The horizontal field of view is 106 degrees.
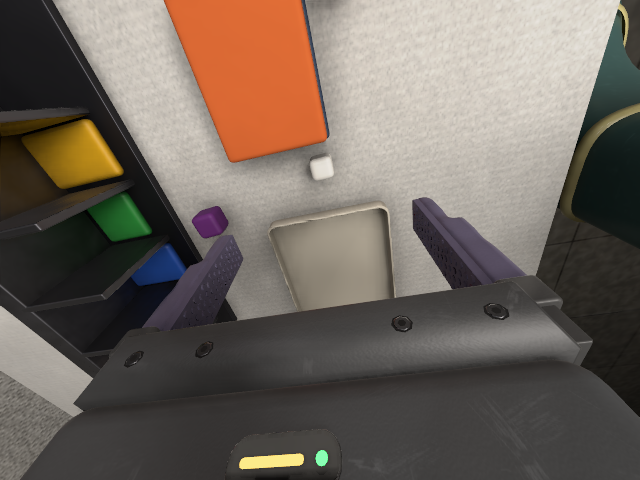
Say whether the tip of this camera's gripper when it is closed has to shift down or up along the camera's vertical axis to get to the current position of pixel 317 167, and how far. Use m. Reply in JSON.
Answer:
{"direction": "up", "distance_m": 0.076}

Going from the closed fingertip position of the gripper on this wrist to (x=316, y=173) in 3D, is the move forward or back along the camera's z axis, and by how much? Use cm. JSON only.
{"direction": "forward", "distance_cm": 12.3}

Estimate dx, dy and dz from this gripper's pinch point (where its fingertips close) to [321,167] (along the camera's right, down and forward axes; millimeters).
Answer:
(1, -76, 120)

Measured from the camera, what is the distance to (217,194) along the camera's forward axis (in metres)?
0.319

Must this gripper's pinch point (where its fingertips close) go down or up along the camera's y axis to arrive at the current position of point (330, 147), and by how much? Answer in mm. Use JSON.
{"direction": "up", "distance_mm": 103}

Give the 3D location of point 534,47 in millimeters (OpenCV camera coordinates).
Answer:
(207, -186, 234)

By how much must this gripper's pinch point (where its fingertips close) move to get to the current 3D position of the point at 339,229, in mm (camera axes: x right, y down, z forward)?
(26, -9, 187)

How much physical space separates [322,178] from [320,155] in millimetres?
26

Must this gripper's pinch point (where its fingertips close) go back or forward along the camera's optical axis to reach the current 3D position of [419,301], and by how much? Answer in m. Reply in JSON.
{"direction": "back", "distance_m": 0.091}

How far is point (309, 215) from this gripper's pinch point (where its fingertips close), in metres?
0.170

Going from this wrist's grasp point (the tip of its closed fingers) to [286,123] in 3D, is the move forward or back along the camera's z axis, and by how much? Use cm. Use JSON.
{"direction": "forward", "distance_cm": 7.8}

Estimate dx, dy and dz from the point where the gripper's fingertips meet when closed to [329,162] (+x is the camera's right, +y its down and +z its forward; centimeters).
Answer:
(1.0, -8.1, 11.8)

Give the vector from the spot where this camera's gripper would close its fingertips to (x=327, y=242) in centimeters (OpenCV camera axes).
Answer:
(1.0, 0.9, 19.9)

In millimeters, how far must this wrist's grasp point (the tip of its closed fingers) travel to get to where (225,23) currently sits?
188

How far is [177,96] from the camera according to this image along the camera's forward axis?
261 millimetres

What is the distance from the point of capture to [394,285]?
36.4 centimetres

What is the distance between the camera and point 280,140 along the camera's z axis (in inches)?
9.39

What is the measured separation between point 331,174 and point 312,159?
2.7 centimetres

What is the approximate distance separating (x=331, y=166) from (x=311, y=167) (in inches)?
0.89

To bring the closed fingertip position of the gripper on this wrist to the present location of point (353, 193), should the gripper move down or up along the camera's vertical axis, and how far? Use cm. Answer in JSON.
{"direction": "up", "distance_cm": 5.5}
